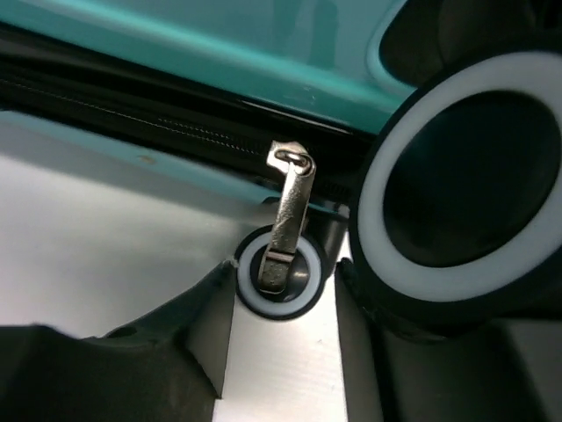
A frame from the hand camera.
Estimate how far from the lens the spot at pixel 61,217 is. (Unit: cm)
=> 20.8 cm
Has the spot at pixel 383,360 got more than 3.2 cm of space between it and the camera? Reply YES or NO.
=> YES
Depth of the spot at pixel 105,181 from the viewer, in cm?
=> 21.6 cm
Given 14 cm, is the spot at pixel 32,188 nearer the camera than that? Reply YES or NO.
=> NO
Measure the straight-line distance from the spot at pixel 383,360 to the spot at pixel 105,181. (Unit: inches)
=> 8.1 in
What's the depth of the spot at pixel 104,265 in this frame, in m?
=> 0.210 m
